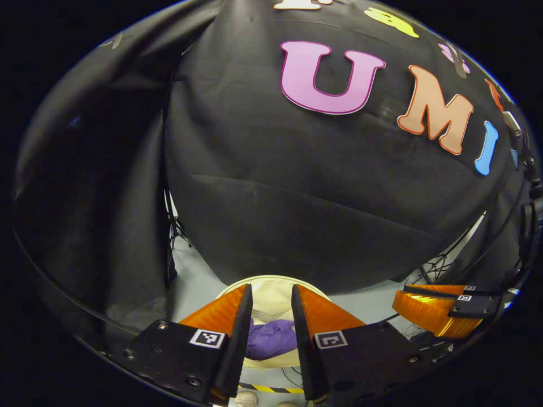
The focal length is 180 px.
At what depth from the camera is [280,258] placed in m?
0.715

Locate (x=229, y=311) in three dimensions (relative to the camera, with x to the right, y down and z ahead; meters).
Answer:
(-0.029, 0.083, 0.100)

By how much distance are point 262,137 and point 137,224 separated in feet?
1.770

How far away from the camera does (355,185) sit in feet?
1.686

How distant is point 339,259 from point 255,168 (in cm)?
51.3

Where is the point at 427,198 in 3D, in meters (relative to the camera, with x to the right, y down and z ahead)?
(0.558, -0.023, 0.471)

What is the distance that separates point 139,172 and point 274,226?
52.3 centimetres

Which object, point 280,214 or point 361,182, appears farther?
point 280,214

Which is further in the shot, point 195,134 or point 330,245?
point 330,245

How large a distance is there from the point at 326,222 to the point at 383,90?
0.524 metres

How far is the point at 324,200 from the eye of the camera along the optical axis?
55.9 cm

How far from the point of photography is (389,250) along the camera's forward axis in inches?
23.27

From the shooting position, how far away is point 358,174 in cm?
49.6

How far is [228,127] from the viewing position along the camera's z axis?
493 mm

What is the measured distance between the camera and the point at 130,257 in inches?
18.92

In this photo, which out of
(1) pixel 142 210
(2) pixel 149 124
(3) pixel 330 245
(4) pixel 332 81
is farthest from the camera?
(3) pixel 330 245

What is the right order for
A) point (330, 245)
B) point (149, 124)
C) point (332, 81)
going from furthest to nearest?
point (330, 245) > point (149, 124) > point (332, 81)

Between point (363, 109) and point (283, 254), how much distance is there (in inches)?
25.67

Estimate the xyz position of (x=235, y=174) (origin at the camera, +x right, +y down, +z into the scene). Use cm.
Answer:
(-11.5, -10.5, 56.1)

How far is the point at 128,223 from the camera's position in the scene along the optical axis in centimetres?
47.0

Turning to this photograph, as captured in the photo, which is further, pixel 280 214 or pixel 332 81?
pixel 280 214

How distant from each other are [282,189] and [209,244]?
451mm

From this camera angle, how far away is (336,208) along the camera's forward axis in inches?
22.19
